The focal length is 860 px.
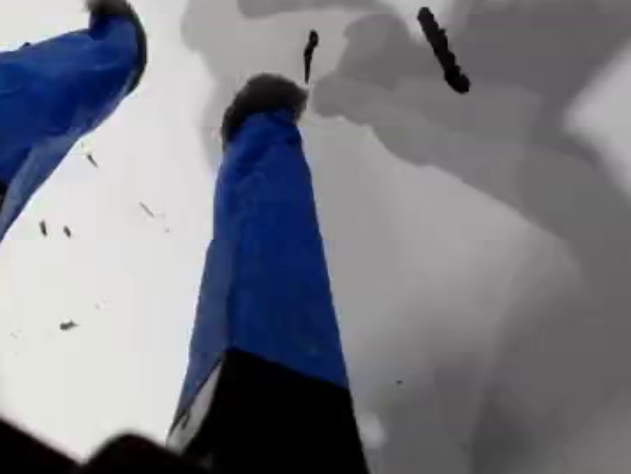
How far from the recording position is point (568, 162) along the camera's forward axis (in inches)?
5.44

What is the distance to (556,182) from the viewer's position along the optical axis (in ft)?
0.460

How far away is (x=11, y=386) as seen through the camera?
0.243 metres

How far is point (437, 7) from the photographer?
0.141 m

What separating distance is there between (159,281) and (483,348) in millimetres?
77

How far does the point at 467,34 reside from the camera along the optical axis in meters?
0.140

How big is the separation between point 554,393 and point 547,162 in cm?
4.0

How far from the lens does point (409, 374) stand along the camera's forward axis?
167mm

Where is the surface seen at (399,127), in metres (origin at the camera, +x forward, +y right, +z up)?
(0.152, 0.015, 0.019)

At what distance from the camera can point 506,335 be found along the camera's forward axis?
0.504ft

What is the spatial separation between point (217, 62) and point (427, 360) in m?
0.070

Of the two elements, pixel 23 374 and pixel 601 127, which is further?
pixel 23 374

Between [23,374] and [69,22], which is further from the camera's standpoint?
[23,374]

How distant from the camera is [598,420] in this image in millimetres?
150

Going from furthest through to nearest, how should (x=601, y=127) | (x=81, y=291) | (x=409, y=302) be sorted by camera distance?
(x=81, y=291)
(x=409, y=302)
(x=601, y=127)

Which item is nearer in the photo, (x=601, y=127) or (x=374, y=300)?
(x=601, y=127)

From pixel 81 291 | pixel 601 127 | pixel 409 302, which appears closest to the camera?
pixel 601 127

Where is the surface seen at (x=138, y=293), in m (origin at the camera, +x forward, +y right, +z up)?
(0.202, -0.042, -0.013)

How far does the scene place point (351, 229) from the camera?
0.164 meters

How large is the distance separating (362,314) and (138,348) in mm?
65

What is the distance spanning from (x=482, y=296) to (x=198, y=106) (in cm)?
6.8

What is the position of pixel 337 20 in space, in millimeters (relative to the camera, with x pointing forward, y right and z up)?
(151, 4, 38)

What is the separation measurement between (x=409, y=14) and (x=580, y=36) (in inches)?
1.09
